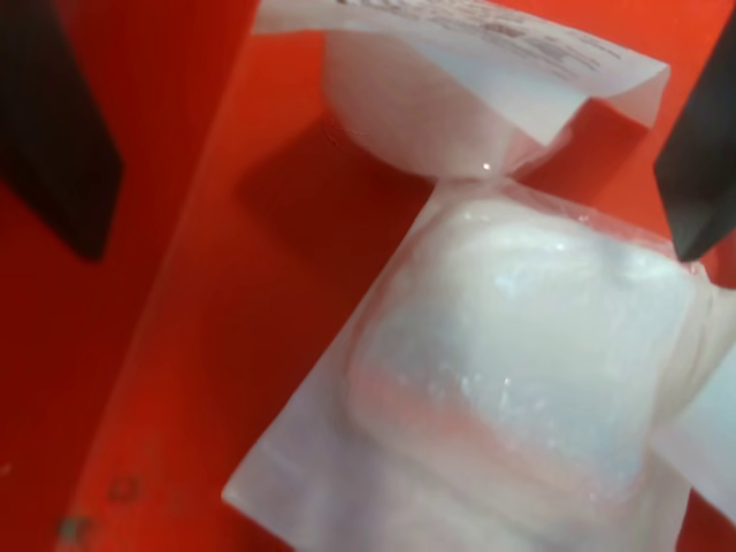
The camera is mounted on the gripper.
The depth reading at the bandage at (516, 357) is 109 millimeters.
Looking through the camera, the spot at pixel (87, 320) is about 127 millimeters away.
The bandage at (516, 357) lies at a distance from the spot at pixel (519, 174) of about 64 millimeters.
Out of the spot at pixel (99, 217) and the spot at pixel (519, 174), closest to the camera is the spot at pixel (99, 217).
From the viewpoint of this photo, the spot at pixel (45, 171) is 89 millimeters away.
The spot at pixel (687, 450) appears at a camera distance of 95 millimeters.
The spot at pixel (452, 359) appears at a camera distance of 110 millimeters.
